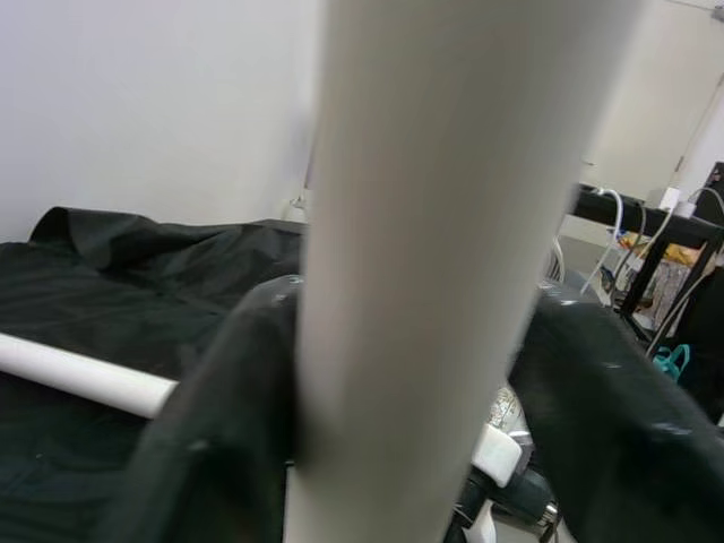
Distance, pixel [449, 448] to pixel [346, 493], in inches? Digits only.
0.7
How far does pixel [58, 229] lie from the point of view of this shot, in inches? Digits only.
23.3
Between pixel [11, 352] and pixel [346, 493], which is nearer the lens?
pixel [346, 493]
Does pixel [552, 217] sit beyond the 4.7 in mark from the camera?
No.
